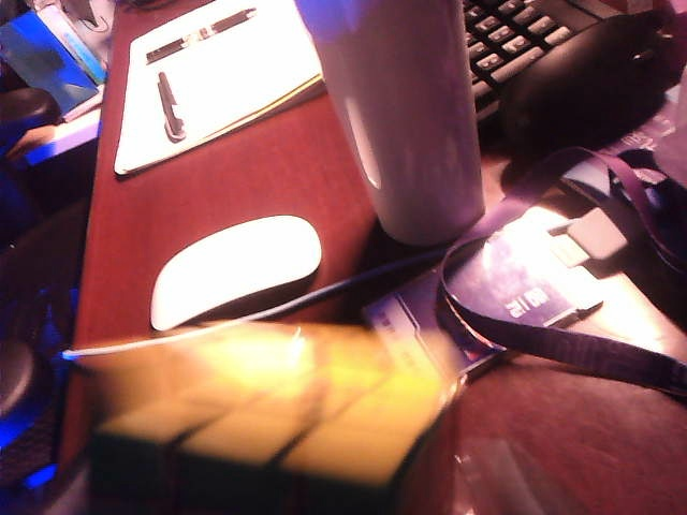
What is the distance between the camera and the keyboard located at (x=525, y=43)? around 315 millimetres
what in-plane offset gets the end effector aligned with the keyboard in the wrist cam view right by 116 millimetres / up by 33 millimetres
Q: how far are the fingertips from the bottle? around 157 millimetres
To get my fingers lined up with the lanyard, which way and how far do I move sideways? right by 88 millimetres
Sideways adjustment for the white mouse? left by 64 millimetres
